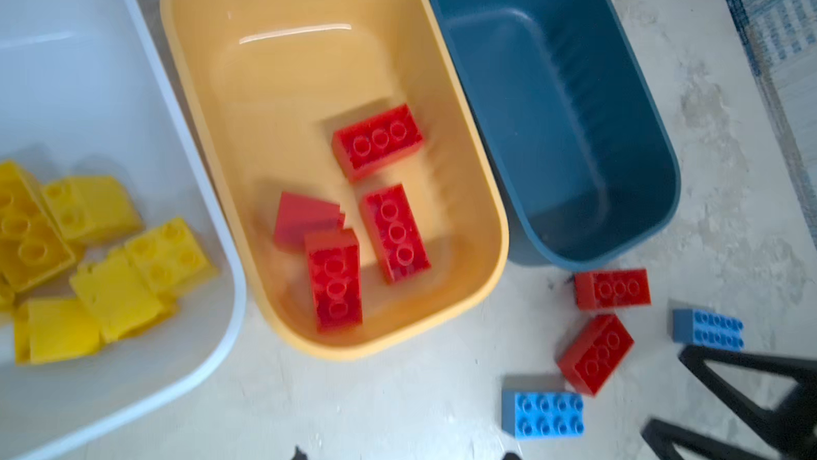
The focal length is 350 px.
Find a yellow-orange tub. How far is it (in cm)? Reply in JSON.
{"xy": [259, 76], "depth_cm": 25.0}
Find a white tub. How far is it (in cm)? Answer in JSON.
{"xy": [34, 50], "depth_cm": 21.8}
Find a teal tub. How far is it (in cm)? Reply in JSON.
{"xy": [546, 131], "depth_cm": 32.1}
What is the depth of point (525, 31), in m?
0.330
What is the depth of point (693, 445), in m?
0.186
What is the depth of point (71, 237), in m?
0.192
